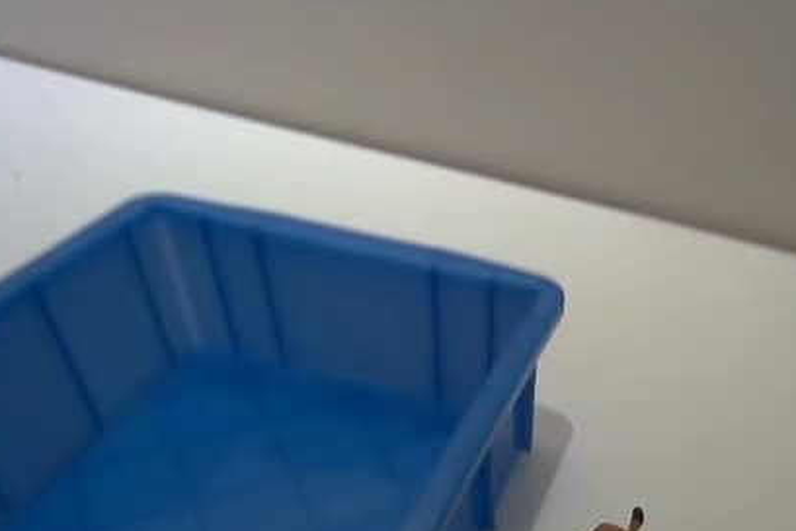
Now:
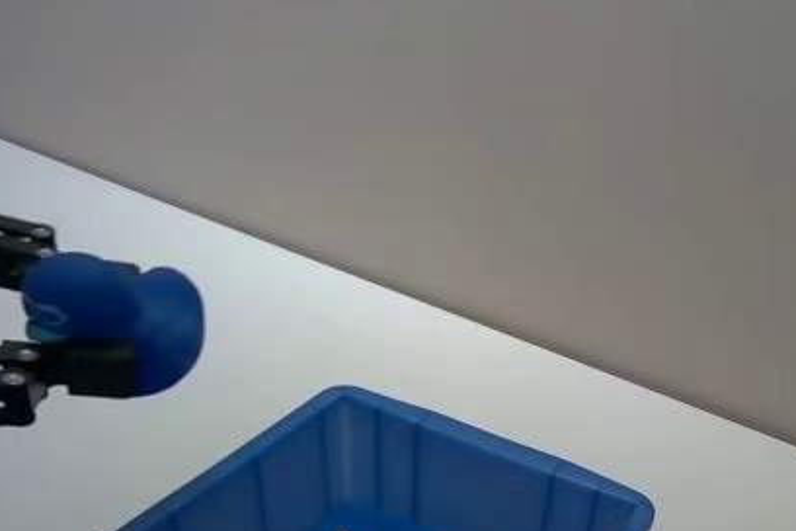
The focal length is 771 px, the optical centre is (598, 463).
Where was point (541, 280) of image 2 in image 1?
[411, 77]
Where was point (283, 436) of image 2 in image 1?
[75, 258]
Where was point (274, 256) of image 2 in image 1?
[84, 91]
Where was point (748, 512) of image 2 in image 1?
[682, 312]
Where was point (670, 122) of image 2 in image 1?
out of view
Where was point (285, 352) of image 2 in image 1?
[109, 195]
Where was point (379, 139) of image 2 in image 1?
out of view
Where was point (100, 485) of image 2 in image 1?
out of view
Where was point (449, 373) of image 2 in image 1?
[316, 200]
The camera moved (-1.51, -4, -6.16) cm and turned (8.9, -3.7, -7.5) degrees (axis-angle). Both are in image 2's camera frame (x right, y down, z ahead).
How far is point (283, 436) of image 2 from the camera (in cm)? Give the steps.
Same point in image 1: (75, 258)
Lens distortion: small
Corrected for the turn = (75, 258) rotated by (-8.9, 3.7, 7.5) degrees = (182, 329)
Shift in y = 329 - 436 = -107 px
Pixels from centre = 329 - 463 = -134 px
Depth = (focal length * move down - pixels from centre * move ahead) / shift = (771 * (-4) - (-134) * (-6.16)) / (-107) = (-3084 - 825.44) / (-107) = -3909.44 / (-107) = 36.5 cm
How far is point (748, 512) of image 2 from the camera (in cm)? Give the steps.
Same point in image 1: (682, 312)
Lens distortion: small
Corrected for the turn = (682, 312) rotated by (-8.9, 3.7, 7.5) degrees = (742, 448)
Shift in y = 448 - 512 = -64 px
Pixels from centre = 448 - 463 = -15 px
Depth = (focal length * move down - pixels from centre * move ahead) / shift = (771 * (-4) - (-15) * (-6.16)) / (-64) = (-3084 - 92.4) / (-64) = -3176.4 / (-64) = 49.6 cm
